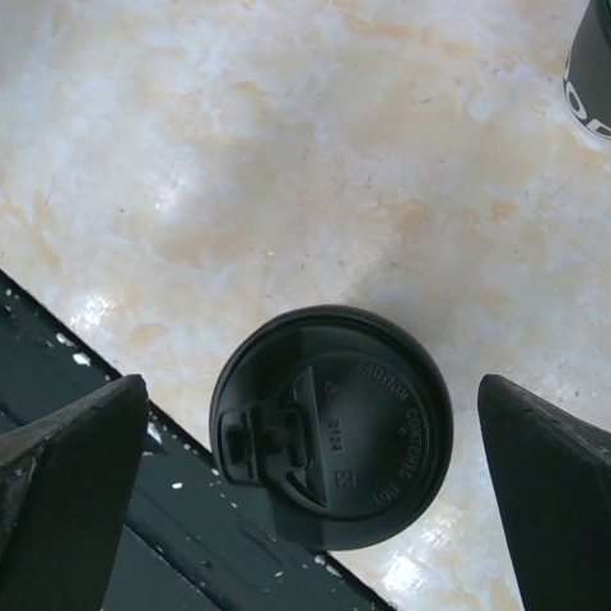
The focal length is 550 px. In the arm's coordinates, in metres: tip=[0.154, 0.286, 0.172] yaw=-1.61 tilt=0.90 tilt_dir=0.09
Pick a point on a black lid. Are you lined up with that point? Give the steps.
Black lid: at (332, 433)
Spot straight below the gripper: (334, 371)
Offset right in the picture ≈ 0.000 m
Offset up in the picture ≈ -0.022 m
Picture right, in the arm's axes = (cos(yaw), sin(yaw)) = (cos(-1.61), sin(-1.61)) = (-0.039, -0.999)
Picture up, in the arm's axes = (-sin(yaw), cos(yaw)) = (0.999, -0.039)
Move = offset right × picture right + offset up × picture up = 0.000 × (-0.039, -0.999) + (-0.022) × (0.999, -0.039) = (-0.022, 0.001) m
Goal = tip + move = (0.154, 0.286) + (-0.022, 0.001) = (0.132, 0.287) m
Length of the move = √((-0.022)² + 0.001²) = 0.022 m
Lined up (within 0.02 m)? 0.022 ≥ 0.02, so no
